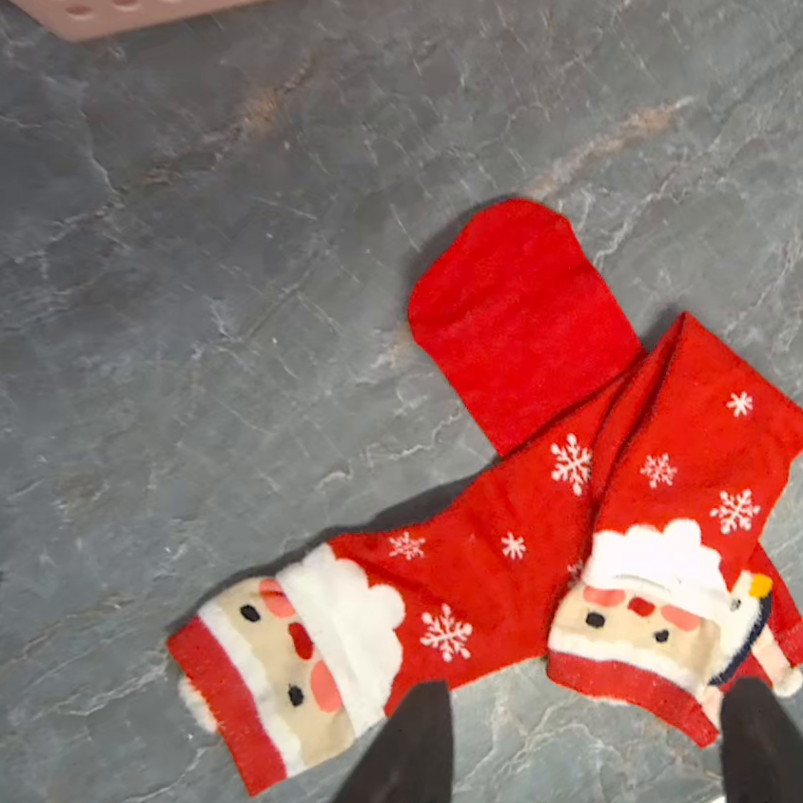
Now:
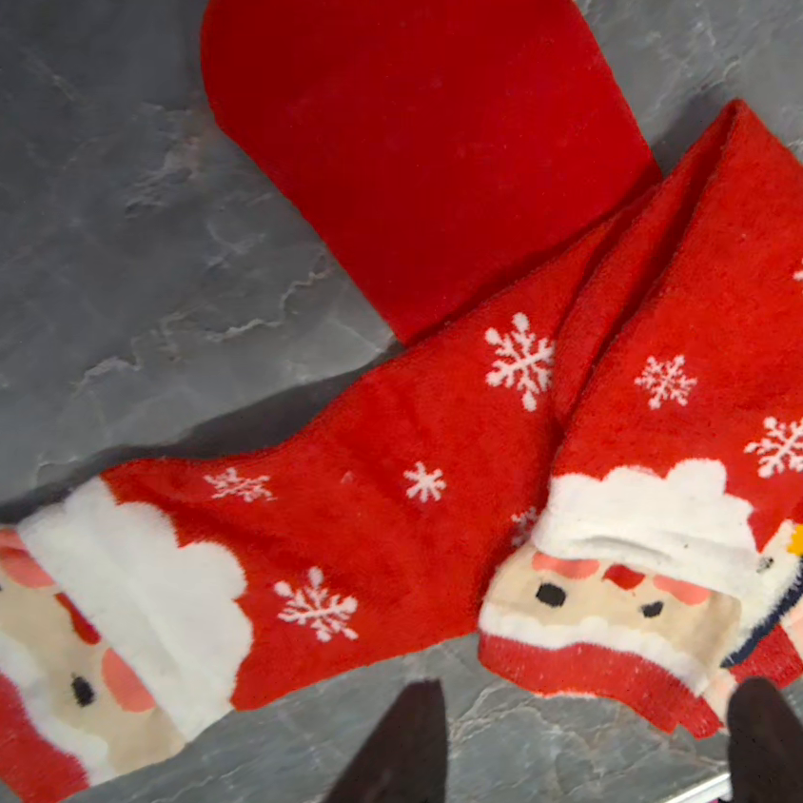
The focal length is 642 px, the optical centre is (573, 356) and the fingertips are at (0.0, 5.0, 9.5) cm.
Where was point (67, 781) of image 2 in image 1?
[273, 771]
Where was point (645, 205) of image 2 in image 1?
[639, 369]
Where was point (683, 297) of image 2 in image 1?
[664, 419]
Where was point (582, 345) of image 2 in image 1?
[608, 451]
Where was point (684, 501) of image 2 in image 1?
[676, 550]
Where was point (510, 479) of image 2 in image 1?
[566, 541]
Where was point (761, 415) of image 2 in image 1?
[718, 490]
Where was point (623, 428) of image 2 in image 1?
[635, 500]
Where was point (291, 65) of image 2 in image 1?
[451, 306]
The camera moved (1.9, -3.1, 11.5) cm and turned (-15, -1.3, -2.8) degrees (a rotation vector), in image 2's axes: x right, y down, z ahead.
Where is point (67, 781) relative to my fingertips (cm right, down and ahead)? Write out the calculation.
In image 1: (273, 771)
Lens distortion: small
Corrected for the turn = (273, 771) rotated by (15, 1.3, 2.8) degrees = (310, 548)
Shift in x = 310 - 67 = 243 px
Pixels from centre = 310 - 573 = -263 px
Depth = (focal length * move right - pixels from centre * move ahead) / shift = (642 * 1.9 - (-263) * 11.5) / 243 = (1219.8 - (-3024.5)) / 243 = 4244.3 / 243 = 17.5 cm
Right of the camera ~ -13.9 cm
Down from the camera ~ 10.9 cm
Offset = (right, down, depth) - fingertips = (-13.9, 10.9, 17.5) - (0.0, 5.0, 9.5) = (-13.9, 5.9, 8.0) cm
Would the fingertips close on that exact spot? no
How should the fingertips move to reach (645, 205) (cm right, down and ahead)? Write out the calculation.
In image 1: (639, 369)
Lens distortion: small
Corrected for the turn = (639, 369) rotated by (15, 1.3, 2.8) degrees = (659, 201)
Shift in x = 659 - 645 = 14 px
Pixels from centre = 659 - 573 = 86 px
Depth = (focal length * move right - pixels from centre * move ahead) / shift = (642 * 1.9 - 86 * 11.5) / 14 = (1219.8 - 989) / 14 = 230.8 / 14 = 16.5 cm
Right of the camera ~ 1.8 cm
Down from the camera ~ -3.6 cm
Offset = (right, down, depth) - fingertips = (1.8, -3.6, 16.5) - (0.0, 5.0, 9.5) = (1.8, -8.6, 7.0) cm
Would the fingertips close on that exact spot? no
